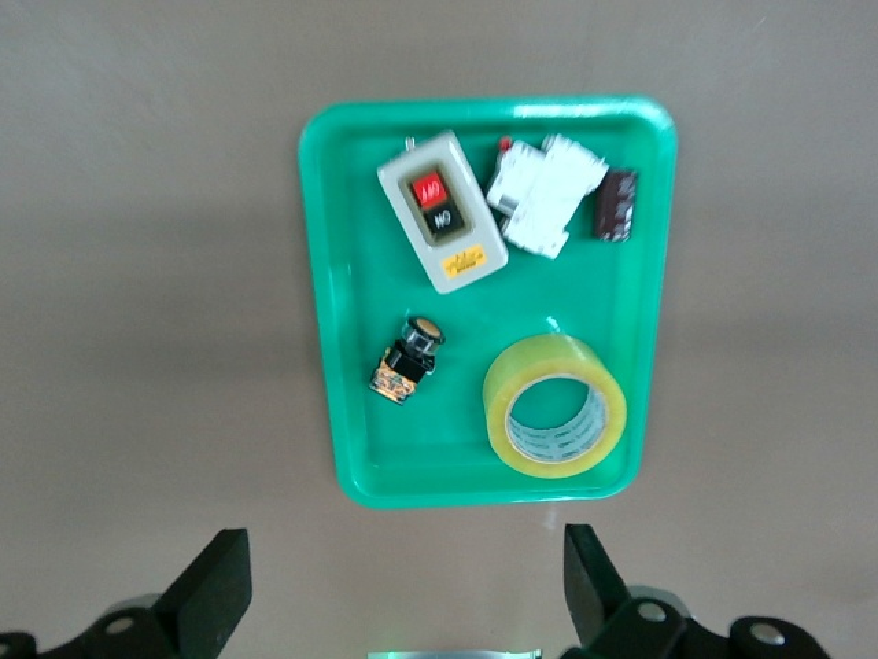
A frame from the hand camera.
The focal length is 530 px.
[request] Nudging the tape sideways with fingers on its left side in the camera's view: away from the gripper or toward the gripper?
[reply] Away from the gripper.
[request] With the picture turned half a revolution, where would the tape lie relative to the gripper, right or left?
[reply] Left.
